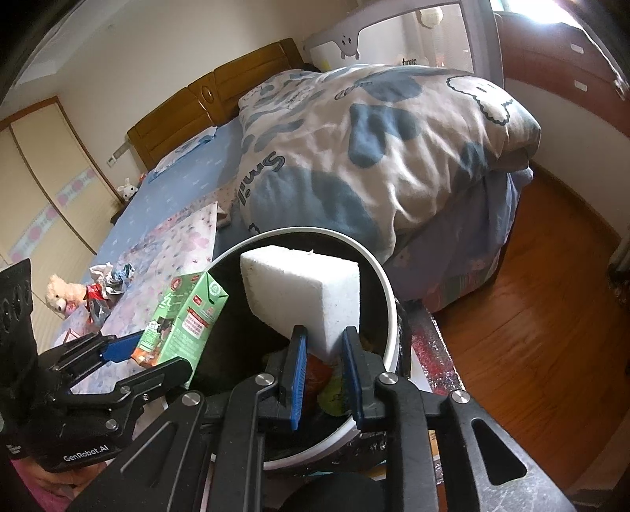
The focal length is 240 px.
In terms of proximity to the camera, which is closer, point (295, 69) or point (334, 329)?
point (334, 329)

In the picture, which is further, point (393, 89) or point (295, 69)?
point (295, 69)

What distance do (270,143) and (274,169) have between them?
0.097 m

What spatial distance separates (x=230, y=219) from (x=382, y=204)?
321mm

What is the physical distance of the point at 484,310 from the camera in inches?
26.02

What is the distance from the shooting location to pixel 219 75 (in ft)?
4.855

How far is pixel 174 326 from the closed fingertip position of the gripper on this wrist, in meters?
0.099

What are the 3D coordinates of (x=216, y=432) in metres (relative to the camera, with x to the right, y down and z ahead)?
(-0.033, 0.052, 0.060)

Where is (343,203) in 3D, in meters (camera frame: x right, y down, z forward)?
(0.028, -0.080, 0.282)

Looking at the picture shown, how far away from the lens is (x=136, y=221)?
953 mm

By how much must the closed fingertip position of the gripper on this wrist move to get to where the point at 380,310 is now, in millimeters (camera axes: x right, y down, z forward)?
(39, -10, 28)

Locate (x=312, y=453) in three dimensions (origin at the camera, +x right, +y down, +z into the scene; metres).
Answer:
(-0.004, 0.092, 0.097)

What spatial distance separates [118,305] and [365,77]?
2.428 feet

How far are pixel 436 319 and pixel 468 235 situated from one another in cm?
36.1

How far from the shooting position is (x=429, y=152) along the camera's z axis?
0.874 ft

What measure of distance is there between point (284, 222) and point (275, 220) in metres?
0.019

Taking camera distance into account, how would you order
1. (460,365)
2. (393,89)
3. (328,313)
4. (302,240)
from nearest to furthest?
(328,313)
(302,240)
(393,89)
(460,365)

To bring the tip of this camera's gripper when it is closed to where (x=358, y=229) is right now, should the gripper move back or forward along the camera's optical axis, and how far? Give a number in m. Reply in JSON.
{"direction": "forward", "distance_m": 0.151}

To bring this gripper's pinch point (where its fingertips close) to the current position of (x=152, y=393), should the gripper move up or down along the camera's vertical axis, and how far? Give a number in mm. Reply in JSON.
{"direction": "down", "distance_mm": 34}

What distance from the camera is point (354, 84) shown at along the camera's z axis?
45.7 cm

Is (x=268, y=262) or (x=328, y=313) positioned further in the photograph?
(x=268, y=262)

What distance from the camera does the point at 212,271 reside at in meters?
0.231

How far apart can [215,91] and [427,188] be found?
225.0cm

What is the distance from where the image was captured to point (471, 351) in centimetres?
60.5

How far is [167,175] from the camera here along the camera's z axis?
51.81 inches

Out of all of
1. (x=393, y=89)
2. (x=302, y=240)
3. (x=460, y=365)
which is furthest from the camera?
(x=460, y=365)

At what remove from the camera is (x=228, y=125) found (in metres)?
1.598
